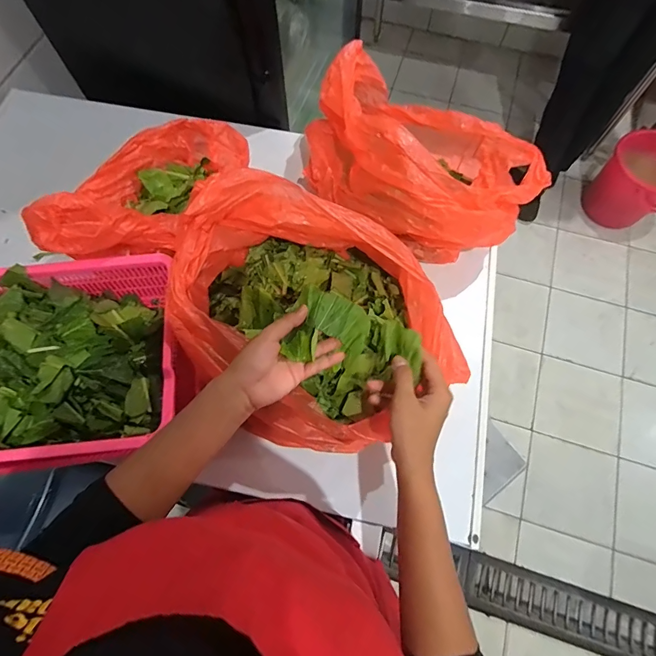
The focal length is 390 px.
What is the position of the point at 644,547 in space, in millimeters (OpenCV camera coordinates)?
(1095, 758, 1340)

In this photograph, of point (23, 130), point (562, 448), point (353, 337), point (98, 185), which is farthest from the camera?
point (562, 448)

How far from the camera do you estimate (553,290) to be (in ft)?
5.31

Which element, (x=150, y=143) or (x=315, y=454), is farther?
(x=150, y=143)

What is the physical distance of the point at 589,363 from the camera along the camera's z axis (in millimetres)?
1493

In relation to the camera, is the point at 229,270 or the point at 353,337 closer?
the point at 353,337

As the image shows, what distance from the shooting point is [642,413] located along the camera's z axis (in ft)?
4.93

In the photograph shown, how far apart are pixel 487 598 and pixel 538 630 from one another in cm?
17.2

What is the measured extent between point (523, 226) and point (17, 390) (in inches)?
71.63

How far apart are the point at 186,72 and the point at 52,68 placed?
33.1 centimetres

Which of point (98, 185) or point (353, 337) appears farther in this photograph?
point (98, 185)

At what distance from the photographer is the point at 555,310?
1.59 metres

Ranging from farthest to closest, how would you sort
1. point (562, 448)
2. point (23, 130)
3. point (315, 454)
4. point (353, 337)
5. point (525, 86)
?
point (525, 86) → point (562, 448) → point (23, 130) → point (315, 454) → point (353, 337)

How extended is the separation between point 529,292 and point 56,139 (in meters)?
1.64

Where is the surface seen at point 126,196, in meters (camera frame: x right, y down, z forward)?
(-0.339, -0.221, 0.653)

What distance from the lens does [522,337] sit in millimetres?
1551

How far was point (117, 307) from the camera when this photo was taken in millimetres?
613

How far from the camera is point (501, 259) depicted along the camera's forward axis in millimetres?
1611

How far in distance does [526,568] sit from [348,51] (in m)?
1.55

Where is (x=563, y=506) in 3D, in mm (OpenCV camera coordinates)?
(813, 615, 1337)

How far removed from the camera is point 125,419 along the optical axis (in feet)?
1.77

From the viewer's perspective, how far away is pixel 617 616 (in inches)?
49.93

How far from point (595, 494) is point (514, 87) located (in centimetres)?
206.1
